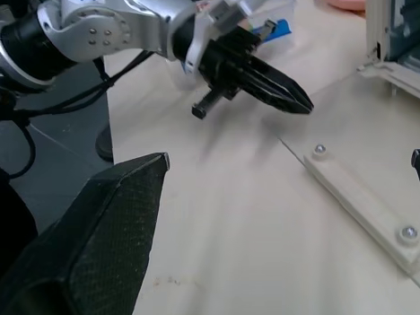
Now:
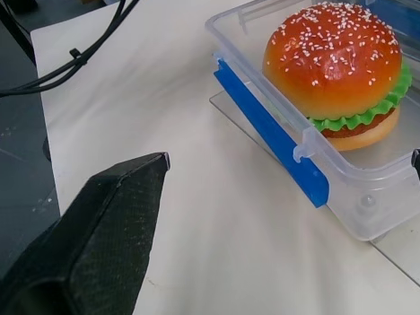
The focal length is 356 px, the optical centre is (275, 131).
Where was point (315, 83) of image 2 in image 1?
moved
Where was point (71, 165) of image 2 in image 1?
hidden
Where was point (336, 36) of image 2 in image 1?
moved
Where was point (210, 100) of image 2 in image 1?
[260, 118]
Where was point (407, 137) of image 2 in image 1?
out of view
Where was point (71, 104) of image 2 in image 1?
[133, 112]
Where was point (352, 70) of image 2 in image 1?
moved
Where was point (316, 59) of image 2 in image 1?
moved
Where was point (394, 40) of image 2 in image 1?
moved
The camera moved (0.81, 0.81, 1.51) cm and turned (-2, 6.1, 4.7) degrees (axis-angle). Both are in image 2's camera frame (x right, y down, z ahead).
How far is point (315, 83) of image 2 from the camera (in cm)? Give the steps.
Match in image 1: it moved, so can't triangulate
Depth ~ 21.1 cm
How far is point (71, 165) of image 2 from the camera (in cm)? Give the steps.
Match in image 1: hidden, so can't triangulate
Depth ~ 32.3 cm
